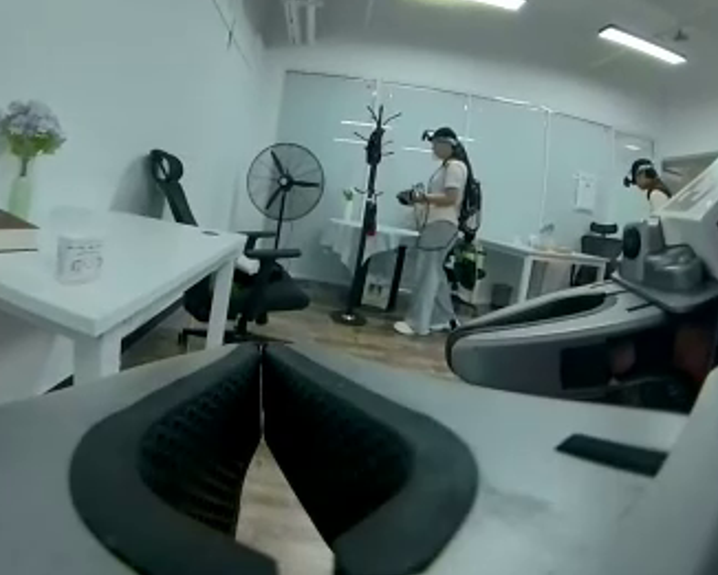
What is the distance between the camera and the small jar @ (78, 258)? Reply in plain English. Estimated at 38.1 centimeters.
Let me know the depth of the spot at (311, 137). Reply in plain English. 345.1 centimeters, roughly.
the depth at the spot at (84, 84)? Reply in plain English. The camera is 71.6 centimeters from the spot at (84, 84).
